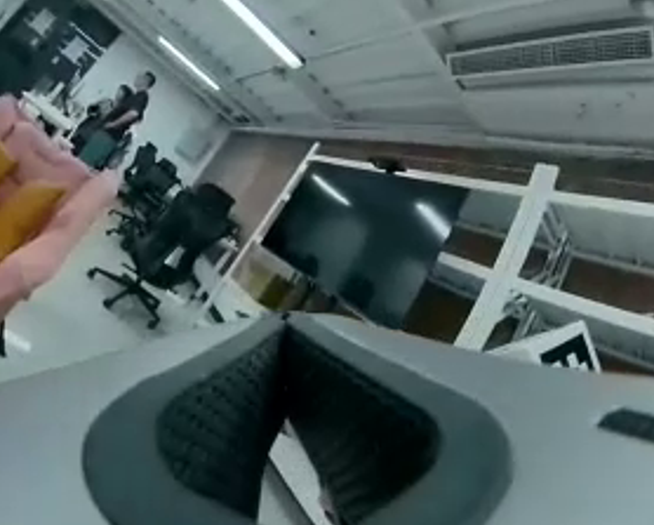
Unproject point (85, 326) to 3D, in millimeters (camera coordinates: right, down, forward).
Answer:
(-1351, 440, 1843)

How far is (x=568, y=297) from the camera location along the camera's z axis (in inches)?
49.86

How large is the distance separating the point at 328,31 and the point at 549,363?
3.295 meters

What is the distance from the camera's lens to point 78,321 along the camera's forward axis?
5.996 feet

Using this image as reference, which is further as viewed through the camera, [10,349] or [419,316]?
[419,316]

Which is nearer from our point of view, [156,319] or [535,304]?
[535,304]

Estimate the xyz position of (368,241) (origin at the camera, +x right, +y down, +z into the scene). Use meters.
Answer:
(0.204, -0.100, 1.785)

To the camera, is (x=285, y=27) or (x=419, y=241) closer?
(x=419, y=241)

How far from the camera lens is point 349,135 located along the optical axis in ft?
12.590

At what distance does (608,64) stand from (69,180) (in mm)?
2445

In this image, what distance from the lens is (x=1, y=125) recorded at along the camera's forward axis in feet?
3.022

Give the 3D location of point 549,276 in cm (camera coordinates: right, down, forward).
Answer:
(118.1, 12.8, 183.0)

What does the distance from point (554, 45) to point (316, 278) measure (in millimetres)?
1764

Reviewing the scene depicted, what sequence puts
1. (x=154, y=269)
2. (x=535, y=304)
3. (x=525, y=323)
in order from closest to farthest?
(x=535, y=304) < (x=525, y=323) < (x=154, y=269)

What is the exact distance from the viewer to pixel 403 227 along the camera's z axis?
1.675 meters

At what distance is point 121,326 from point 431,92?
3063mm

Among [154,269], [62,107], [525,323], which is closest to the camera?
[525,323]

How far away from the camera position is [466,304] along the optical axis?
7.321 ft

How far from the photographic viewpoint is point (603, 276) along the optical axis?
1718 millimetres

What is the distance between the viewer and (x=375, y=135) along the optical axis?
11.449ft

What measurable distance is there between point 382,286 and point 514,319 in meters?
0.859

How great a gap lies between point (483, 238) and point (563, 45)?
1.252 m

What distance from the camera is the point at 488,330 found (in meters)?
1.424
